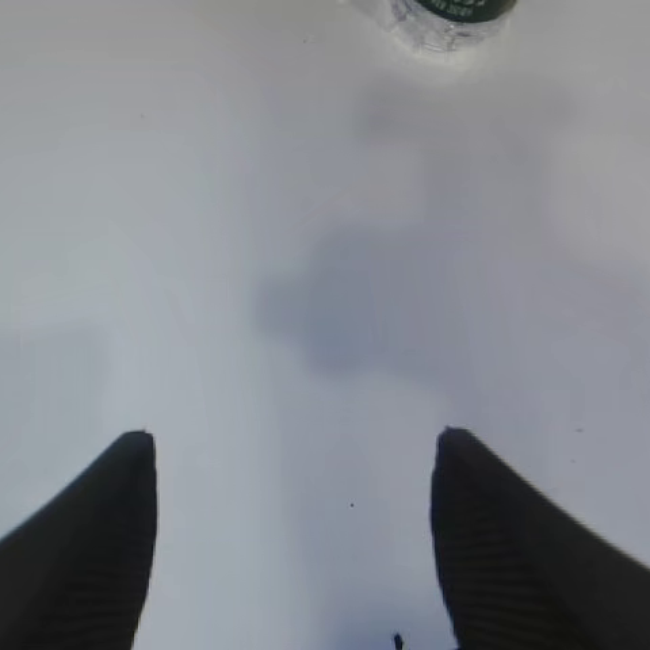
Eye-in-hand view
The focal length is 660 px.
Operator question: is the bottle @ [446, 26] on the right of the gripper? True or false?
true

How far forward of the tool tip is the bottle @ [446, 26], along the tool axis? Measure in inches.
9.0

